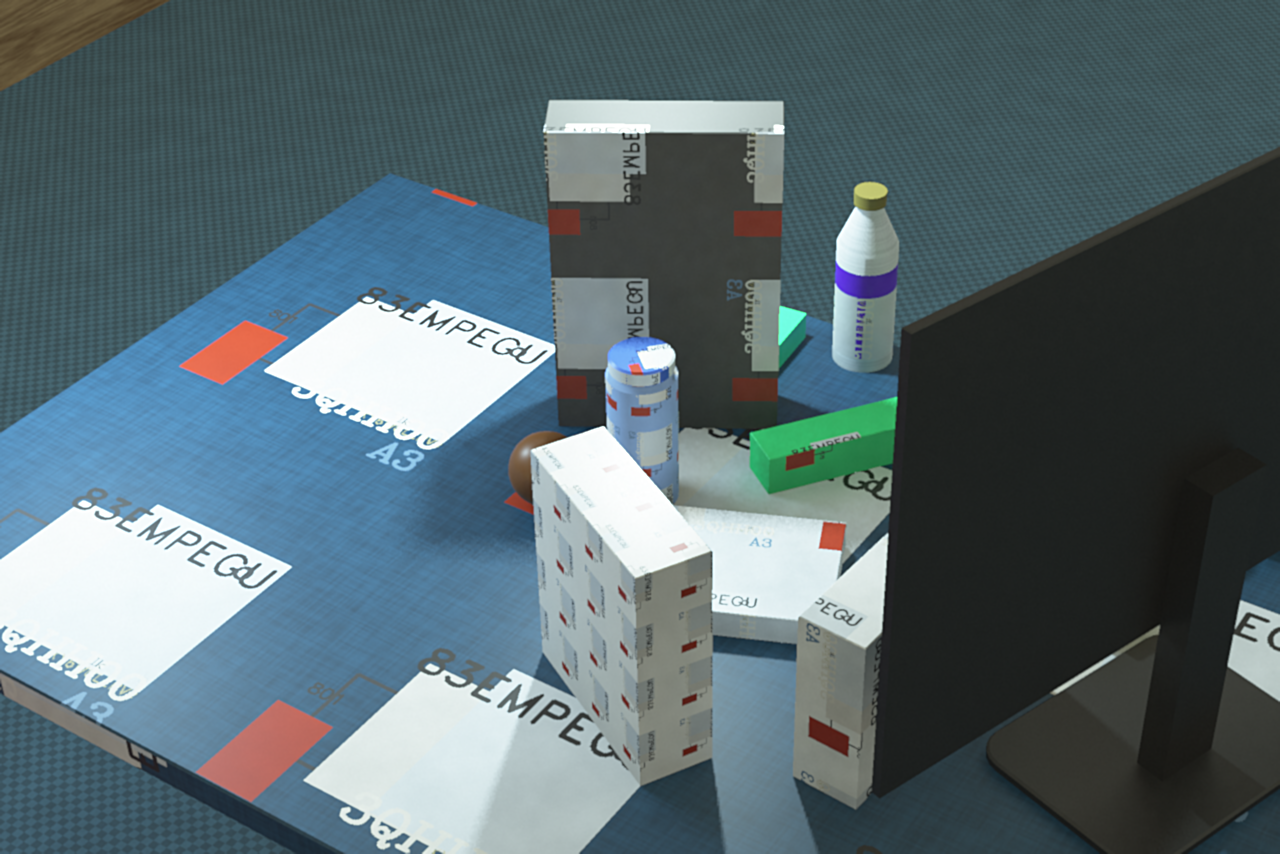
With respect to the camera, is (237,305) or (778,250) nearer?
(778,250)

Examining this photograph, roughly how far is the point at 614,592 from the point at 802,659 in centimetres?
14.4

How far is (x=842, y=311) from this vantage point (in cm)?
201.2

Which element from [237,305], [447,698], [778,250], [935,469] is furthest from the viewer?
[237,305]

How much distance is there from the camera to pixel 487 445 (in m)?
1.959

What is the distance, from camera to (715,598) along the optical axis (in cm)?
174.2

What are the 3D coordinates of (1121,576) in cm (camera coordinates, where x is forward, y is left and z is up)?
(146.1, -32.8, -10.2)

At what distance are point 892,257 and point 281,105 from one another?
2.287m

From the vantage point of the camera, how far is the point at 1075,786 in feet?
5.216

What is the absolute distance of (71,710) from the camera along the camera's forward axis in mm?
1691

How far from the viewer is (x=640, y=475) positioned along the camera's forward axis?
5.194 feet

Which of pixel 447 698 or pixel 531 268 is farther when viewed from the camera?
pixel 531 268

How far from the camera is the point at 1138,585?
1.482 meters

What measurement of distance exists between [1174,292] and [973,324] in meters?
0.187

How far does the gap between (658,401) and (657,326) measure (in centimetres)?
13.1

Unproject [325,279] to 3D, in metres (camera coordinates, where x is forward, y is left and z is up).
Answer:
(2.191, 0.321, 0.151)

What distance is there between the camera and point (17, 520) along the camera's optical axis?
6.178 ft
